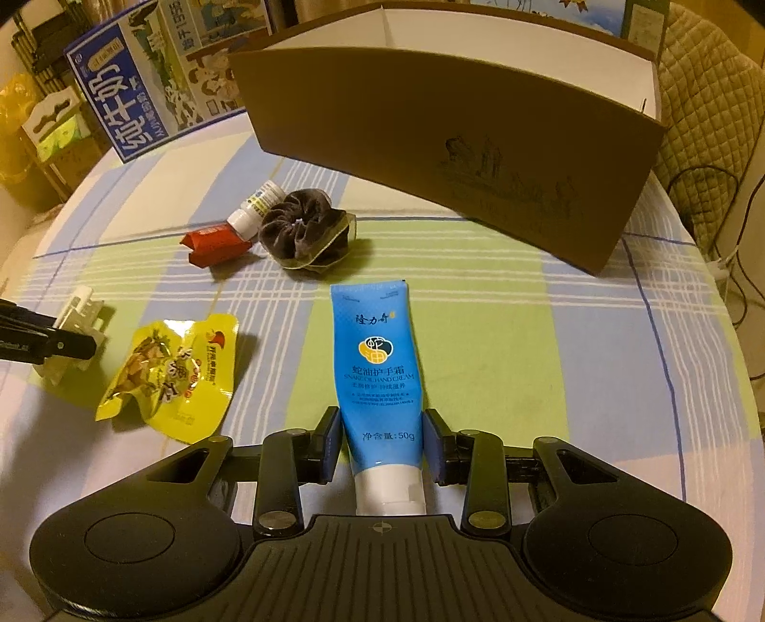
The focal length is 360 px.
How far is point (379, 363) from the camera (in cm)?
16.0
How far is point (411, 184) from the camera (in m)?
0.252
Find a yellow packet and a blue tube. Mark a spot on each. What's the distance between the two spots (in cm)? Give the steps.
Yellow packet: pixel (176, 372), depth ~ 18.9 cm
Blue tube: pixel (378, 387), depth ~ 15.0 cm
Difference in the image plane ~ 12.2 cm
Depth difference = 18.9 - 15.0 = 3.9 cm
Total distance = sqrt(difference in the image plane**2 + depth difference**2) = sqrt(12.2**2 + 3.9**2) = 12.8 cm
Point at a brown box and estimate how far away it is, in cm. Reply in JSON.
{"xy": [519, 122], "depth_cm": 15.7}
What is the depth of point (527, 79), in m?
0.133
